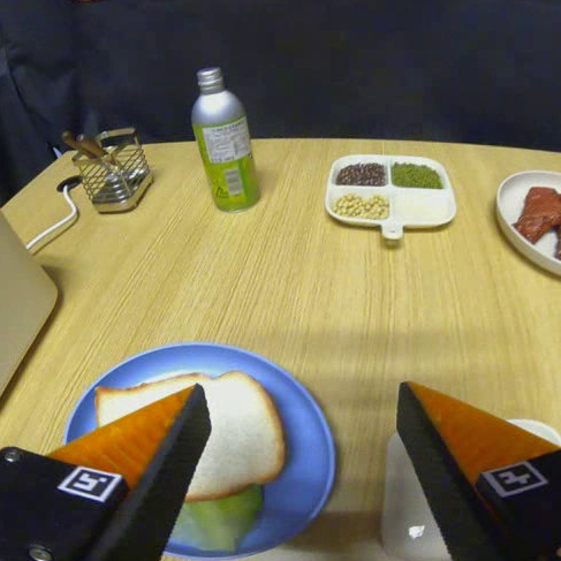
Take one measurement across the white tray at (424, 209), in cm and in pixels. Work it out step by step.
True size ≈ 16.3 cm
Opposite edges: (326, 195), (454, 199)
Apparent size = √((454 − 326)² + (199 − 195)²) = 128 px
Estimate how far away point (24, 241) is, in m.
0.466
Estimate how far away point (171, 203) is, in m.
0.519
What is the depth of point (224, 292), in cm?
37.2
